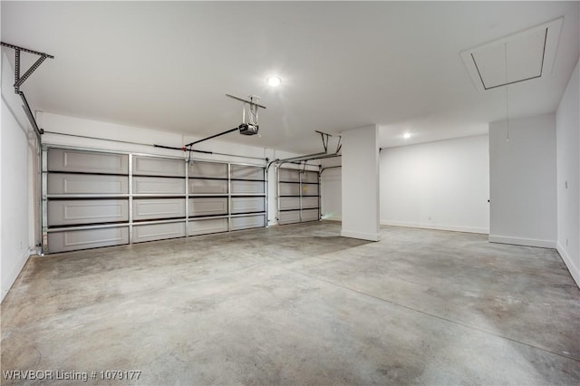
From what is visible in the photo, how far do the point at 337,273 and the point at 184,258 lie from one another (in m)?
2.56

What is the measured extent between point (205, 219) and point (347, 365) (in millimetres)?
5767

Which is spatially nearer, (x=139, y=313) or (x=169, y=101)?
(x=139, y=313)

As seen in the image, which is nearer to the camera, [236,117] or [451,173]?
[236,117]

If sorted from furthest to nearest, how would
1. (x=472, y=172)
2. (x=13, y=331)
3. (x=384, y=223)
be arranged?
(x=384, y=223), (x=472, y=172), (x=13, y=331)

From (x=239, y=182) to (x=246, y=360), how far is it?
614 cm

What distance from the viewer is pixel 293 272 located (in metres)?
3.30

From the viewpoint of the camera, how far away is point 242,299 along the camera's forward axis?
2447 mm

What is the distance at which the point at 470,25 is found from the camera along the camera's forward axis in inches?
85.7

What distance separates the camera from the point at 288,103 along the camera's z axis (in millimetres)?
4055

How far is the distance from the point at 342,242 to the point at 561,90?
4301 millimetres

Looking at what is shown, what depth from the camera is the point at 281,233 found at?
6703 mm

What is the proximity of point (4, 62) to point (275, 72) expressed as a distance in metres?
2.94

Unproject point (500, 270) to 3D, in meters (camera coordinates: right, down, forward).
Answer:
(2.95, 1.08, 3.37)

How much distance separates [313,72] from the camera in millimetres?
3010

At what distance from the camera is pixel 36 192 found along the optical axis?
4.35 meters

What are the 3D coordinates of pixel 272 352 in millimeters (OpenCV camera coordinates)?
(-119, 1074, 1629)

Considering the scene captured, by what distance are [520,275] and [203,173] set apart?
6.58 meters

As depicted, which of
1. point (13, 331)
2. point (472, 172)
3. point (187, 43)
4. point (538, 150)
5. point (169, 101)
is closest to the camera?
point (13, 331)

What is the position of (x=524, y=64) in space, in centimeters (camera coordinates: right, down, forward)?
(279, -153, 288)

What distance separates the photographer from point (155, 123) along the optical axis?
5242mm

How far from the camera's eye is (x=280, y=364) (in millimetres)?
1513

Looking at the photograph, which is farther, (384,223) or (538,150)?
(384,223)
